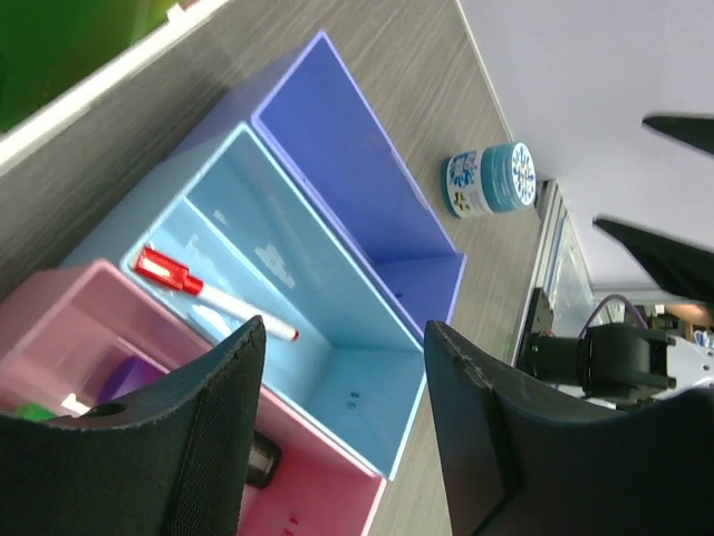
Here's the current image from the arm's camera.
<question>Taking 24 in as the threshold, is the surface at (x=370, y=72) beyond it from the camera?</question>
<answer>no</answer>
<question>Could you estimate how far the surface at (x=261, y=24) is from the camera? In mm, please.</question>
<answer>~266 mm</answer>
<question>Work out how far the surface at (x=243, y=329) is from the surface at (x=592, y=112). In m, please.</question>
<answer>~0.644 m</answer>
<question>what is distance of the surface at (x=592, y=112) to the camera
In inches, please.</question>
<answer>~23.9 in</answer>
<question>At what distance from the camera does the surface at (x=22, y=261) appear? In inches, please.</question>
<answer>~6.7 in</answer>
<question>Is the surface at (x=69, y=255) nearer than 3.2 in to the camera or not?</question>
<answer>no</answer>
